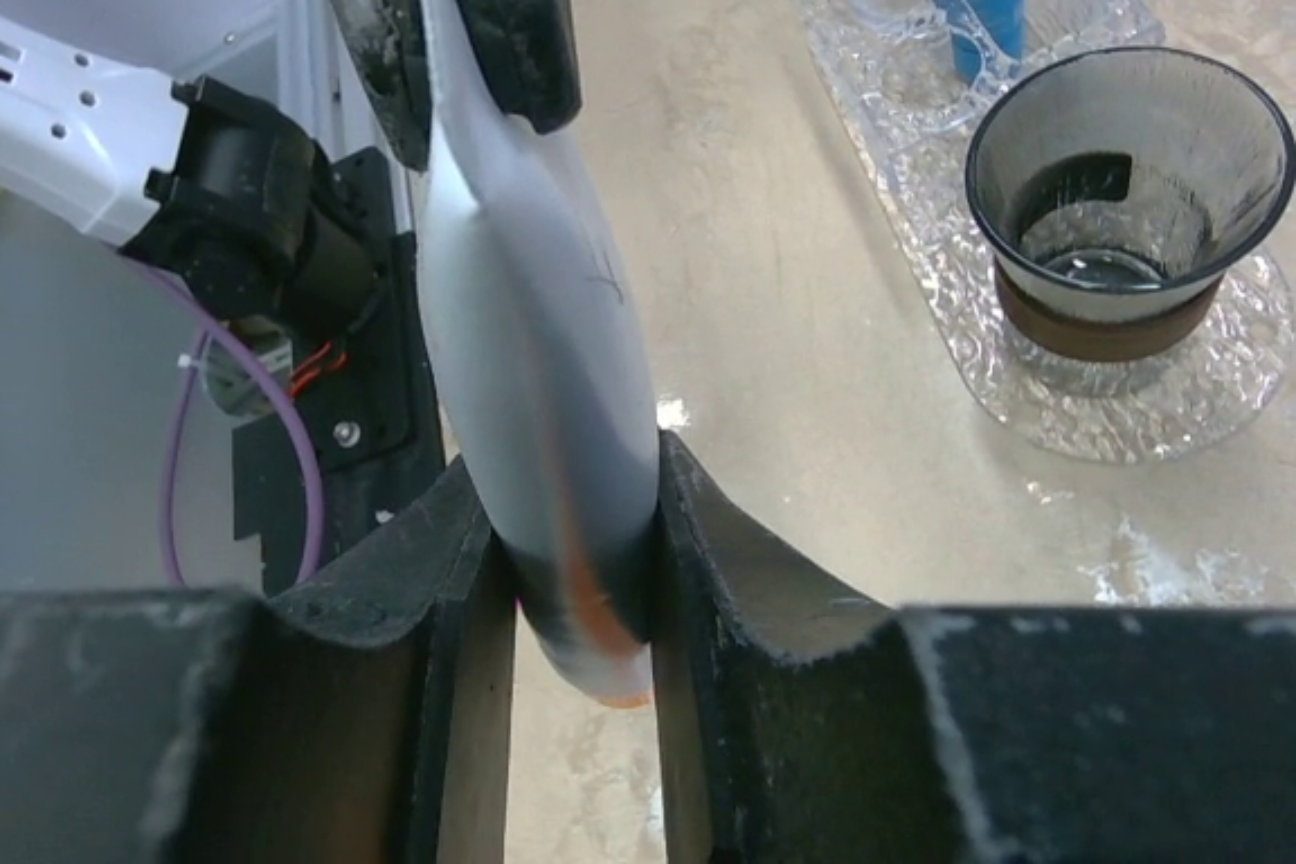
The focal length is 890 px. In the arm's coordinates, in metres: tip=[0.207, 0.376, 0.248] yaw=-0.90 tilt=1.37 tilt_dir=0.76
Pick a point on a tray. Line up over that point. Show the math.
Tray: at (1027, 426)
Where the gripper would land: (827, 640)
Error right in the image ≈ 0.085 m
Error up in the image ≈ 0.074 m
Image right, in the arm's axes = (cos(yaw), sin(yaw)) = (cos(-0.90), sin(-0.90)) = (0.622, -0.783)
Image up, in the arm's axes = (-sin(yaw), cos(yaw)) = (0.783, 0.622)
Move = error right × image right + error up × image up = 0.085 × (0.622, -0.783) + 0.074 × (0.783, 0.622) = (0.111, -0.021) m
Goal = tip + move = (0.207, 0.376) + (0.111, -0.021) = (0.318, 0.355) m
Distance to move = √(0.111² + (-0.021)²) = 0.113 m
Lined up already (within 0.02 m)? 0.113 ≥ 0.02, so no
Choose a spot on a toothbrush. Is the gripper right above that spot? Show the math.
Toothbrush: at (532, 347)
Where the gripper would land: (827, 640)
Error right in the image ≈ 0.025 m, after correcting for the viewing angle (in raw pixels, the point is left of the landing spot)
Error up in the image ≈ -0.017 m, after correcting for the viewing angle (in raw pixels, the point is above the landing spot)
Image right, in the arm's axes = (cos(yaw), sin(yaw)) = (cos(-0.90), sin(-0.90)) = (0.622, -0.783)
Image up, in the arm's axes = (-sin(yaw), cos(yaw)) = (0.783, 0.622)
Move = error right × image right + error up × image up = 0.025 × (0.622, -0.783) + (-0.017) × (0.783, 0.622) = (0.002, -0.030) m
Goal = tip + move = (0.207, 0.376) + (0.002, -0.030) = (0.209, 0.346) m
Distance to move = √(0.002² + (-0.030)²) = 0.030 m
Lined up (within 0.02 m)? 0.030 ≥ 0.02, so no
